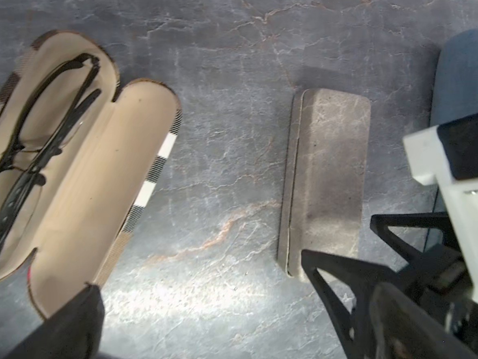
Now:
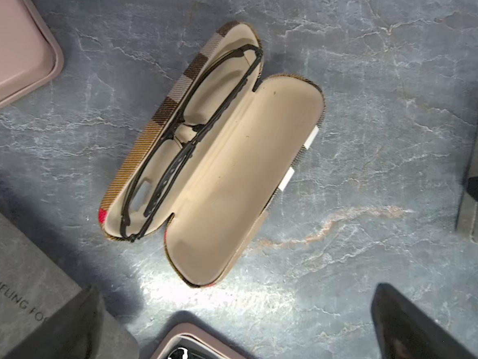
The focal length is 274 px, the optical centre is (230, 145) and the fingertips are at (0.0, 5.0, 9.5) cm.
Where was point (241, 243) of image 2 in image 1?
[99, 269]
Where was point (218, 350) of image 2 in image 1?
out of view
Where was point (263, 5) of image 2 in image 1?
[116, 7]
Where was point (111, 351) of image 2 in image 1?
out of view
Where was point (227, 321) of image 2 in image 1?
[126, 347]
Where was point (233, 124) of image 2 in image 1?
[94, 140]
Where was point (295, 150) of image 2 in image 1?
[150, 161]
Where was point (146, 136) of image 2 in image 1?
out of view
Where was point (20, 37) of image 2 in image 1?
out of view
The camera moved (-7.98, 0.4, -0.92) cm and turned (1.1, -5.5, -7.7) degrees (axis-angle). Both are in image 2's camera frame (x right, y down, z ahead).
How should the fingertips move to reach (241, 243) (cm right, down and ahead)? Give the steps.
In image 1: (99, 269)
Lens distortion: small
With the camera's turn undone = (99, 269) rotated by (-1.1, 5.5, 7.7) degrees = (114, 254)
Disparity in x = 114 − 241 = -127 px
Pixels from centre = 114 − 230 = -116 px
Depth = (focal length × move right − pixels from centre × move ahead) ÷ disparity = (274 × (-7.98) − (-116) × (-0.92)) ÷ (-127) = (-2186.52 − 106.72) ÷ (-127) = -2293.24 ÷ (-127) = 18.1 cm
Right of the camera ≈ 0.7 cm
Down from the camera ≈ 6.0 cm
Offset = (right, down, depth) − fingertips = (0.7, 6.0, 18.1) − (0.0, 5.0, 9.5) = (0.7, 1.0, 8.6) cm
Between the fingers? no
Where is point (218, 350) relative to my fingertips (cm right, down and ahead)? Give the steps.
In image 1: out of view, so can't triangulate
Depth by eye ≈ 22.3 cm
Right of the camera ≈ -1.0 cm
Down from the camera ≈ 15.6 cm
Offset = (right, down, depth) − fingertips = (-1.0, 15.6, 22.3) − (0.0, 5.0, 9.5) = (-1.0, 10.6, 12.8) cm
Between the fingers? no
